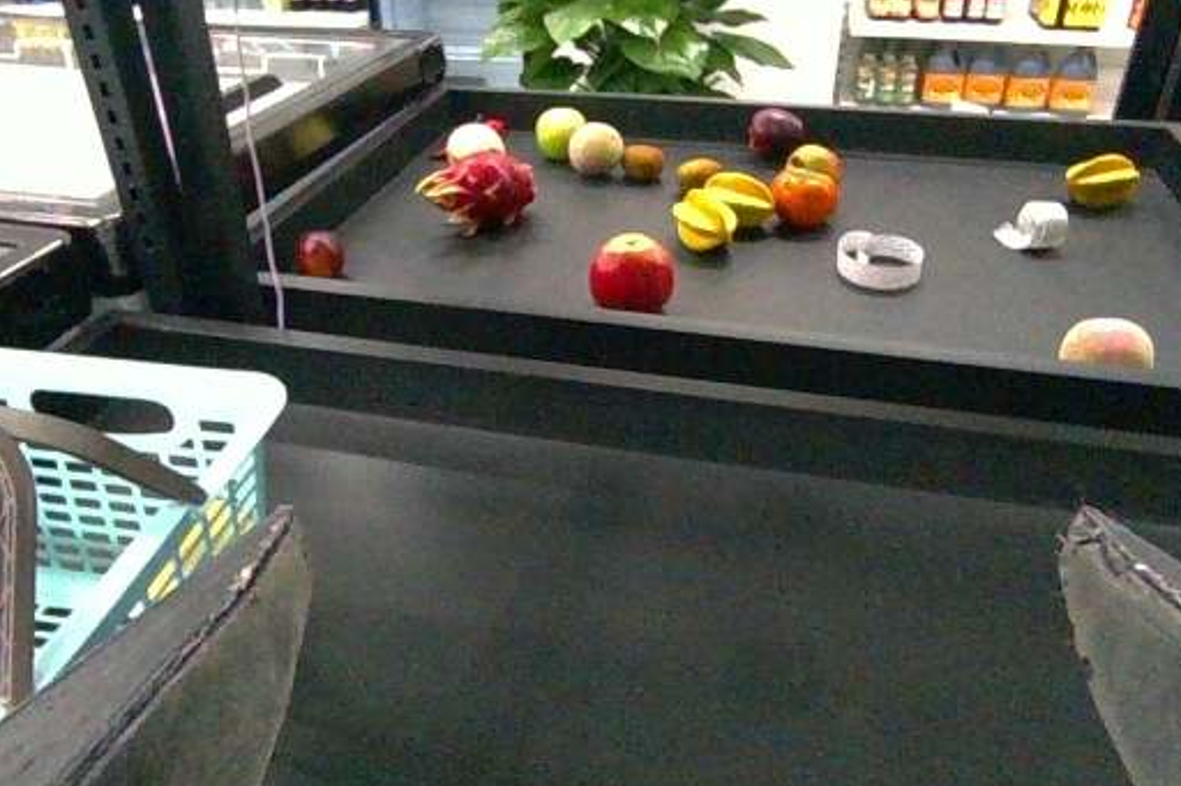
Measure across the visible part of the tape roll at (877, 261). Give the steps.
Real size ≈ 10.2 cm
Edge pixels: (838, 260), (923, 260)
Apparent size = 923 − 838 = 85 px
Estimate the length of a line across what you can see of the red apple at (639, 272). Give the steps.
Real size ≈ 9.9 cm
Edge pixels: (589, 268), (674, 275)
Apparent size = √((674 − 589)² + (275 − 268)²) = 85 px
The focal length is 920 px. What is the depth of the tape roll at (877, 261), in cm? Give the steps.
Depth = focal length × real size ÷ apparent size = 920 × 10.2 ÷ 85 = 110.4 cm
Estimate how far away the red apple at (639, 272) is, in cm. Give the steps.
Depth = focal length × real size ÷ apparent size = 920 × 9.9 ÷ 85 = 107.2 cm
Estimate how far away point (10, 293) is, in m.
0.836
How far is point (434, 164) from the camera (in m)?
1.505
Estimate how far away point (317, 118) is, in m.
1.302
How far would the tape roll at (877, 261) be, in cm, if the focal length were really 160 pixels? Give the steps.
Depth = focal length × real size ÷ apparent size = 160 × 10.2 ÷ 85 = 19.2 cm
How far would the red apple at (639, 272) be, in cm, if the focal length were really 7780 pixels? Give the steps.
Depth = focal length × real size ÷ apparent size = 7780 × 9.9 ÷ 85 = 906.1 cm
